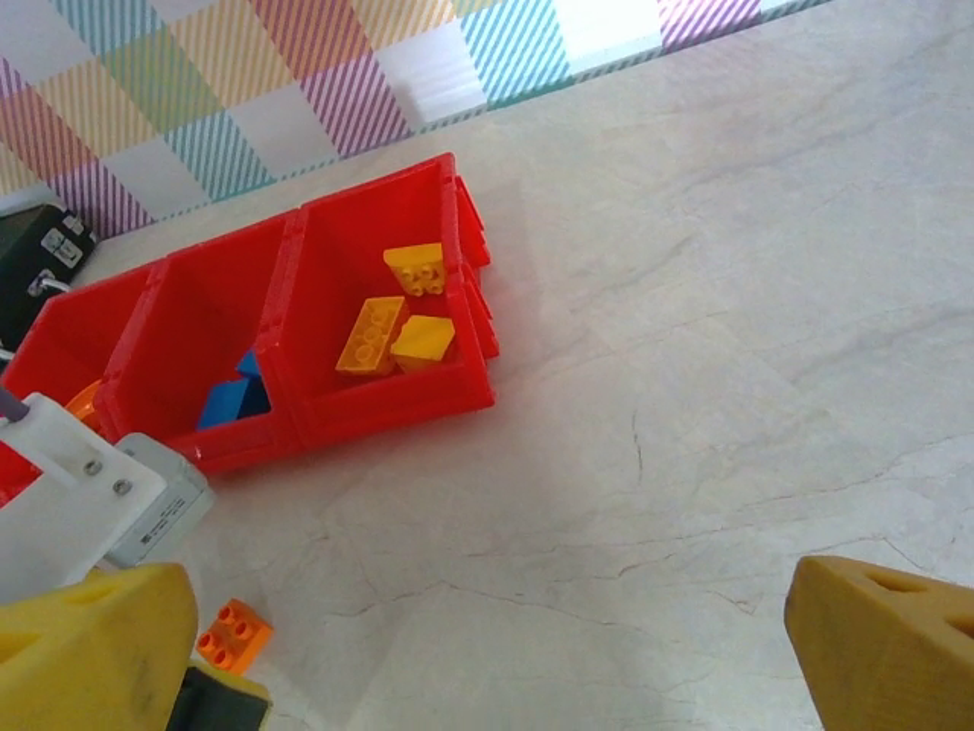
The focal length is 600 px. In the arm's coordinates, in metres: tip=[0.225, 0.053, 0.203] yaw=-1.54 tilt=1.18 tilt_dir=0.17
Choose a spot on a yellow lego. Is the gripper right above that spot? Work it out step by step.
Yellow lego: pixel (417, 265)
Where the gripper would land: below the picture
Error right in the picture ≈ -0.103 m
Error up in the picture ≈ 0.293 m
Picture right, in the arm's axes = (cos(yaw), sin(yaw)) = (cos(-1.54), sin(-1.54)) = (0.031, -1.000)
Picture up, in the arm's axes = (-sin(yaw), cos(yaw)) = (1.000, 0.031)
Move = error right · picture right + error up · picture up = -0.103 · (0.031, -1.000) + 0.293 · (1.000, 0.031) = (0.290, 0.112) m
Goal = tip + move = (0.225, 0.053) + (0.290, 0.112) = (0.515, 0.165) m
Distance to move = √(0.290² + 0.112²) = 0.311 m
Lined up (within 0.02 m)? 0.311 ≥ 0.02, so no
